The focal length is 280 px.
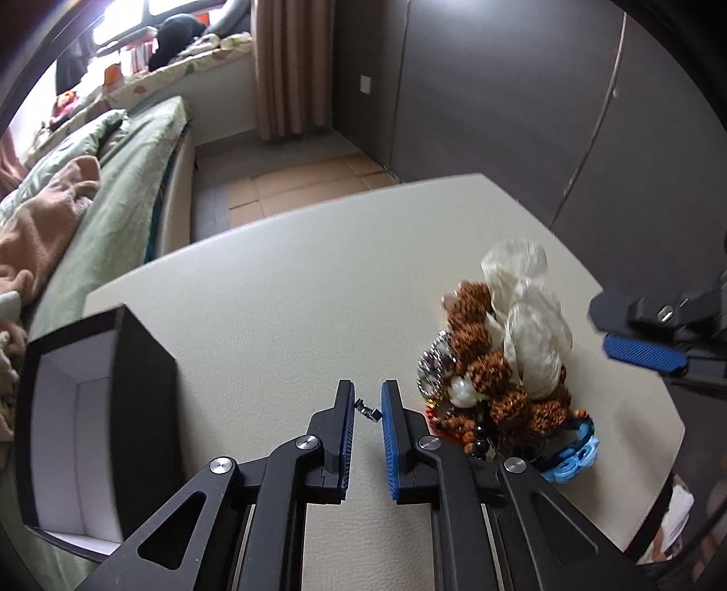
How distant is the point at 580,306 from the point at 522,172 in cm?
53.3

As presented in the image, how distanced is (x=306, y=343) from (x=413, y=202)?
0.161m

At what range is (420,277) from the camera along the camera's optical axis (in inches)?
7.30

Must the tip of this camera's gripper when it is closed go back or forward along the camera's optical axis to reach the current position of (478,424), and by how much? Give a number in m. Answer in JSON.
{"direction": "back", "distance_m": 0.018}

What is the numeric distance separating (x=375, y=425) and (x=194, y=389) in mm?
102

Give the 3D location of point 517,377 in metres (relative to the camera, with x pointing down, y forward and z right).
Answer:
(0.027, 0.107, 0.066)

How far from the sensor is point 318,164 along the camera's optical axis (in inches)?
44.66

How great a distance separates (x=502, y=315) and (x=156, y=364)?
0.584 feet

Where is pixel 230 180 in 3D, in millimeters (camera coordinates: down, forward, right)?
(-620, 1063, -620)

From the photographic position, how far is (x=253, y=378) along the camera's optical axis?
140mm

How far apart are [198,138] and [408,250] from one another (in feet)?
5.328

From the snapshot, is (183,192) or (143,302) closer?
(143,302)

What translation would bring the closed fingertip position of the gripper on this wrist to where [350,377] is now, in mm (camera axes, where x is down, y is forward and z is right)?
(-3, 14, -8)

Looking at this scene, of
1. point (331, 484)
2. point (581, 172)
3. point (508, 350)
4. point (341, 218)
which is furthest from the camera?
point (581, 172)

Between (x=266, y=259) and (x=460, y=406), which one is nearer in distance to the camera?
(x=460, y=406)

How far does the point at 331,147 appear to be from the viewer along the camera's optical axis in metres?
1.249

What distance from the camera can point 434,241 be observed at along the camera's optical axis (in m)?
0.206

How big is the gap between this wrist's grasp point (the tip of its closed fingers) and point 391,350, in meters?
0.032

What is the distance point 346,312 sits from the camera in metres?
0.167

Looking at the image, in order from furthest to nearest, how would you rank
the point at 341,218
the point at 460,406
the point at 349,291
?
the point at 341,218 → the point at 349,291 → the point at 460,406

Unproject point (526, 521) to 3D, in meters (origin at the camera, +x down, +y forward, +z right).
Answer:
(0.047, 0.043, 0.037)

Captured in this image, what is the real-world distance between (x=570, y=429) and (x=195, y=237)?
1.089 meters

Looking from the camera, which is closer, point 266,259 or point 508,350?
point 508,350

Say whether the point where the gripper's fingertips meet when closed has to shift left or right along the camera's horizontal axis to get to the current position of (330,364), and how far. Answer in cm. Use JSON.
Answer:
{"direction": "left", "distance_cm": 1.9}

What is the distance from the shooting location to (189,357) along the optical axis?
0.143 m

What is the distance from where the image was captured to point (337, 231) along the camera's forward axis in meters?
0.207

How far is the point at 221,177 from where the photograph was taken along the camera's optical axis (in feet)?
3.554
